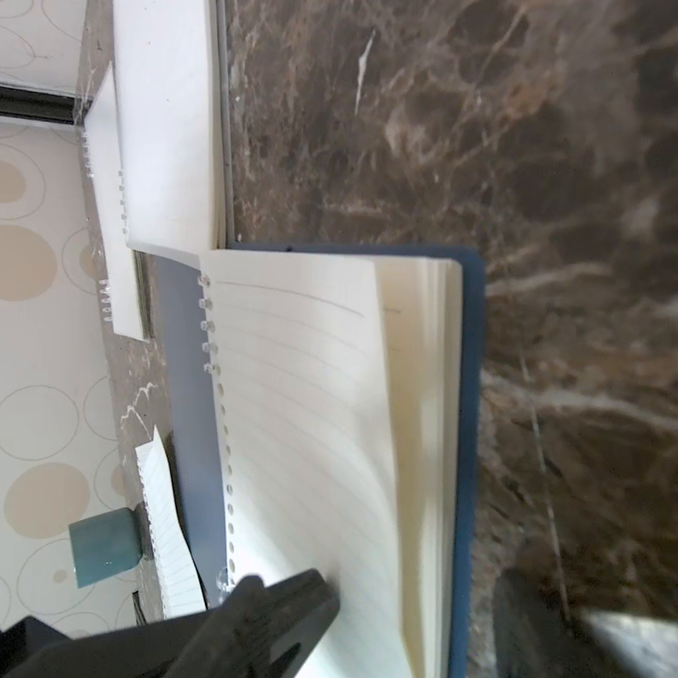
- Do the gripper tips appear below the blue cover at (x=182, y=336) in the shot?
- yes
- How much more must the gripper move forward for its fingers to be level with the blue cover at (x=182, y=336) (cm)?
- 20.5 cm
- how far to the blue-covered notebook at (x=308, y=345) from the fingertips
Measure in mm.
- 77 mm
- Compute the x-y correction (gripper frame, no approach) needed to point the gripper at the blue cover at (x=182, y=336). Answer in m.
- 0.132 m to the left; 0.043 m down
